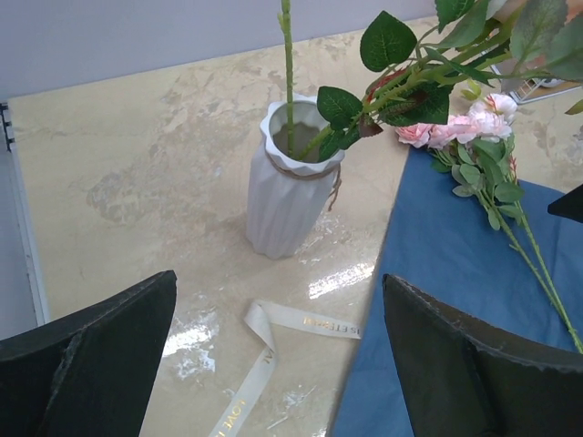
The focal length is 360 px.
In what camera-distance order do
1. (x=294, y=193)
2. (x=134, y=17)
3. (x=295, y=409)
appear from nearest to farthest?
(x=294, y=193), (x=295, y=409), (x=134, y=17)

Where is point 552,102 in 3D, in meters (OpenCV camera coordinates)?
(0.488, -0.228, 0.672)

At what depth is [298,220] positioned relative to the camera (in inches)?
13.80

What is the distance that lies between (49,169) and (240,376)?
375 mm

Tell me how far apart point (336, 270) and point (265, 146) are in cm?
26.5

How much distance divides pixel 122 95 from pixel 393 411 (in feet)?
1.907

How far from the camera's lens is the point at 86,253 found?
0.446 metres

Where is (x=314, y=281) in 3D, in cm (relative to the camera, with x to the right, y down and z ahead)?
(2.3, 8.1, 47.8)

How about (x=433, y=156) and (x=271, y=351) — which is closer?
(x=271, y=351)

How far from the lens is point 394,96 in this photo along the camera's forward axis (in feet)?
0.693

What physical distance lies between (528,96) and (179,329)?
71.3 centimetres

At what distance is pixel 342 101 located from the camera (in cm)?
23.3

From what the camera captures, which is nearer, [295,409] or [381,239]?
[295,409]

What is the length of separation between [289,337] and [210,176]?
0.248 meters

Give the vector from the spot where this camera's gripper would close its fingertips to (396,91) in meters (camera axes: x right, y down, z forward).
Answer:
(0.067, -0.101, 0.060)

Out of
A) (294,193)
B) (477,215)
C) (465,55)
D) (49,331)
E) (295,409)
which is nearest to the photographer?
(49,331)

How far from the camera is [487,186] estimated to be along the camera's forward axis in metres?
0.536

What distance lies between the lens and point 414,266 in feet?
1.661

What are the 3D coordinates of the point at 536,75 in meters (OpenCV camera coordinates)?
(0.096, -0.059, 0.142)

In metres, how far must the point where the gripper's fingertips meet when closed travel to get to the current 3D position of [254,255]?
0.335

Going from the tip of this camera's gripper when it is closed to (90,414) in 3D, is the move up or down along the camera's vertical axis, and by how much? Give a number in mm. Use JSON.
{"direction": "down", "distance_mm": 23}

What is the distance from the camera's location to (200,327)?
43.6 centimetres

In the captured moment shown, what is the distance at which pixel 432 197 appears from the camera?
1.809 ft

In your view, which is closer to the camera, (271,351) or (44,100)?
(271,351)

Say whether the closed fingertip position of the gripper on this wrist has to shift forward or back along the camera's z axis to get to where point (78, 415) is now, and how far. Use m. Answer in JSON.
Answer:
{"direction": "back", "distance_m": 0.068}

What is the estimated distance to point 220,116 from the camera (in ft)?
1.797

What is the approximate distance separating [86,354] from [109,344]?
1.0 cm
